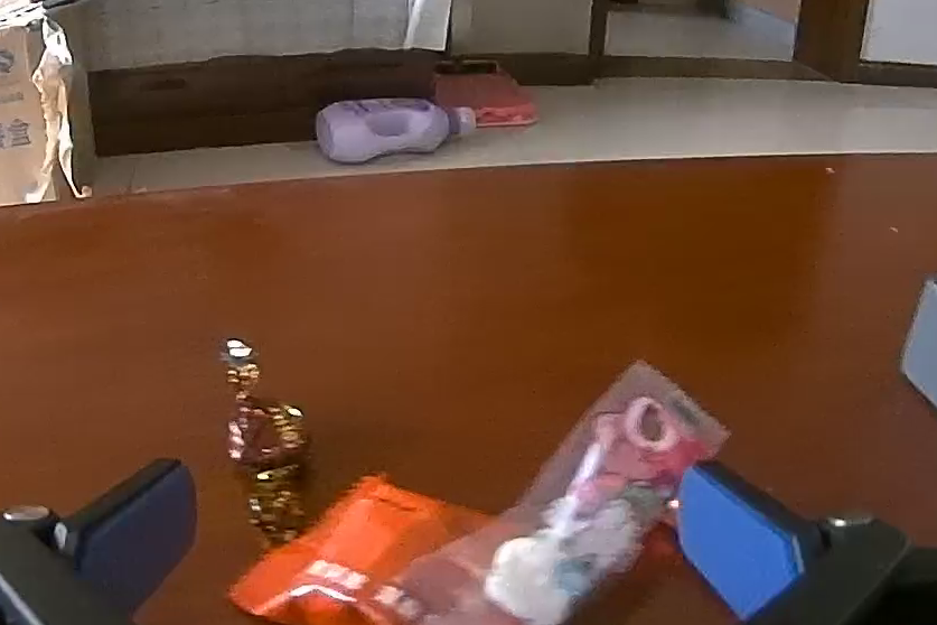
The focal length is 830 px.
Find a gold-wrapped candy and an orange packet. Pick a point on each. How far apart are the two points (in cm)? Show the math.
Gold-wrapped candy: pixel (268, 451), depth: about 24.7 cm
Orange packet: pixel (347, 565), depth: about 20.0 cm
Gap across the image: about 3.5 cm
Depth gap = 24.7 - 20.0 = 4.7 cm
Distance = sqrt(gap across the image^2 + depth gap^2) = sqrt(3.5^2 + 4.7^2) = 5.9 cm
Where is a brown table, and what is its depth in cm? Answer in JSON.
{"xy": [526, 283], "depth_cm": 36.3}
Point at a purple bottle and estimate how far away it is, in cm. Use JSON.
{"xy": [392, 128], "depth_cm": 171.6}
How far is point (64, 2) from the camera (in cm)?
128.3
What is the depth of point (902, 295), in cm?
35.9
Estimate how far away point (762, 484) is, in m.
0.251
